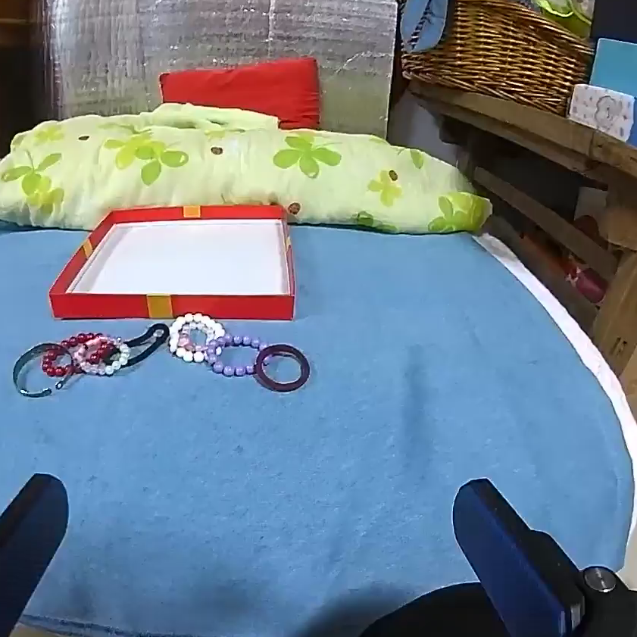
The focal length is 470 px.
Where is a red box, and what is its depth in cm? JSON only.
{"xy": [66, 305], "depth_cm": 47.4}
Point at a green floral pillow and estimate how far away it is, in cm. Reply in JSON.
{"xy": [61, 176], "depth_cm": 65.9}
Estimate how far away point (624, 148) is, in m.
0.41
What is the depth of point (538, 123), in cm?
53.9
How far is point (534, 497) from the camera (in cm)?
32.3
